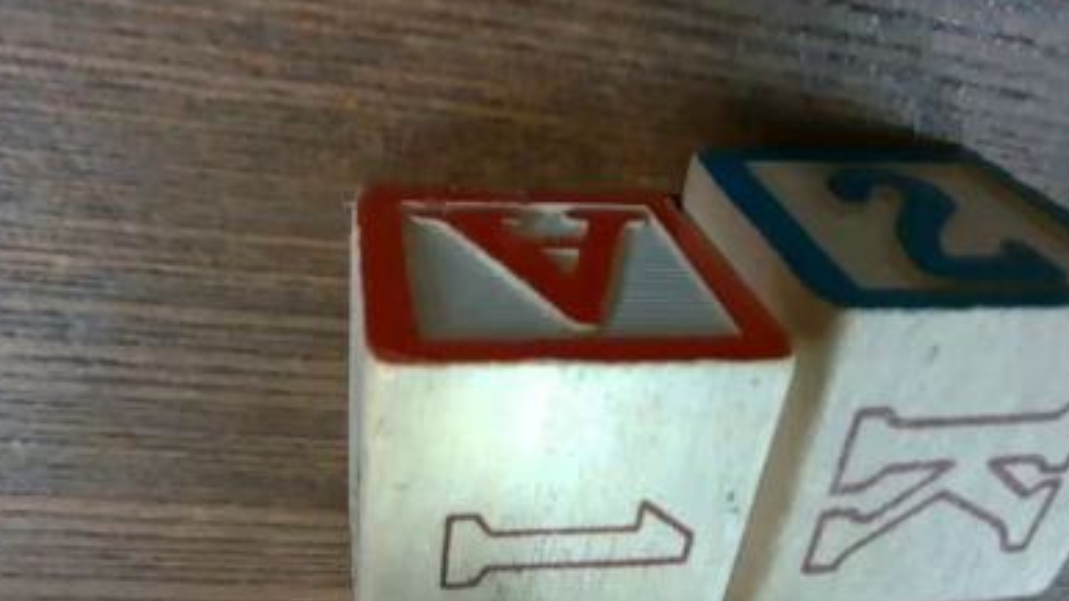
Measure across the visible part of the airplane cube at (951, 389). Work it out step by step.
Physical span ≈ 4.0 cm
Edges: (934, 152), (966, 599)
Span in pixels = sqrt((966 - 934)^2 + (599 - 152)^2) = 448 px
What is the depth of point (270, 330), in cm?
8.8
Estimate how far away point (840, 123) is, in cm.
8.4
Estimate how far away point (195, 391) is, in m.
0.090
